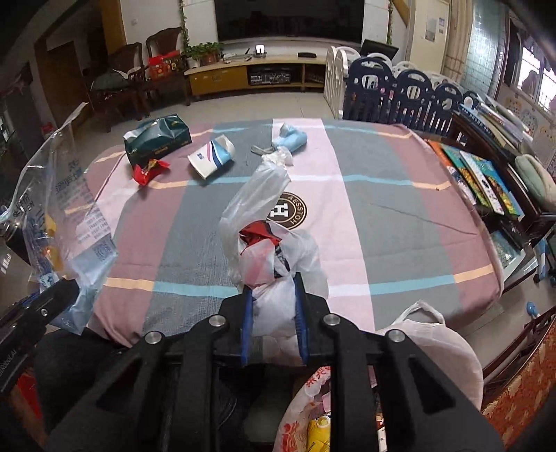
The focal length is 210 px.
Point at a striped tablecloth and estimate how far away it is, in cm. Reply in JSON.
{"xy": [382, 216], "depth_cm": 31.5}
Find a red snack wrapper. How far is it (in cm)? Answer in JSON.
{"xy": [149, 170], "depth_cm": 36.3}
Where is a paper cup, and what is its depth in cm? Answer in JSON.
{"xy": [212, 160], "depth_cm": 37.3}
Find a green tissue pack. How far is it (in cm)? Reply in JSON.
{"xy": [158, 141], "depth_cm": 40.2}
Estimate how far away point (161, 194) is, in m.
0.362
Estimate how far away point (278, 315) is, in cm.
9.7
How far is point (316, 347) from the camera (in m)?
0.066
